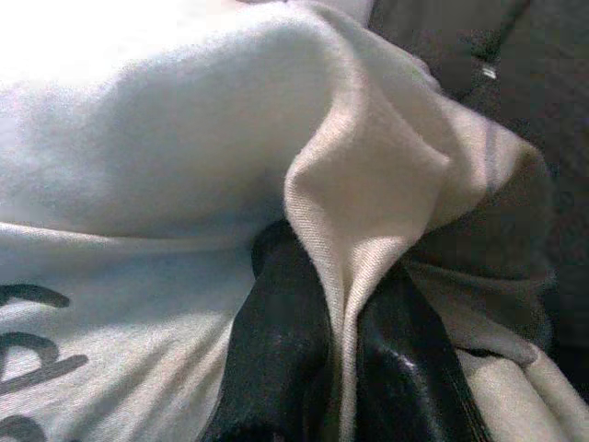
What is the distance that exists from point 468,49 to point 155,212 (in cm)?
36.2

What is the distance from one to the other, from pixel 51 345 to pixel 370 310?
0.068 meters

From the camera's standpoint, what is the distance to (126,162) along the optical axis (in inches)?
2.73

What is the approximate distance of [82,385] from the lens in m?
0.075

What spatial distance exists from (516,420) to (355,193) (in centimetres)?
5.5

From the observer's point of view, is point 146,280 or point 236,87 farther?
point 146,280

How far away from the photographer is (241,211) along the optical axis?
0.266ft

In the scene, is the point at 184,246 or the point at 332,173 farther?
the point at 184,246

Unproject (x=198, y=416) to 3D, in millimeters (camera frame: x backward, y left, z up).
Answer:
(-76, 20, -41)

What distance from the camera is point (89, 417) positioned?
0.234 ft

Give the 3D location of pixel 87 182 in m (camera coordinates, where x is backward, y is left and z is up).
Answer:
(-0.072, 0.040, 0.007)

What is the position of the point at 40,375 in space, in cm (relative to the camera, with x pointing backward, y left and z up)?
(-7.6, 5.2, -3.2)

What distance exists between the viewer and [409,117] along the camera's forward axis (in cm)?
7.2

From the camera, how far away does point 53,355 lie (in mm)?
79

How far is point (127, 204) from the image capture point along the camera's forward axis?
0.075 meters

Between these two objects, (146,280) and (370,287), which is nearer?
(370,287)

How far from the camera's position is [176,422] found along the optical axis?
0.241ft

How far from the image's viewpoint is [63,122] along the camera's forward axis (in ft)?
0.223

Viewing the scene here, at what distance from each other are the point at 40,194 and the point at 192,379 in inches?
1.91

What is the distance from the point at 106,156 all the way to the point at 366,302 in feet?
0.176

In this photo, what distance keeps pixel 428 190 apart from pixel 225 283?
51mm
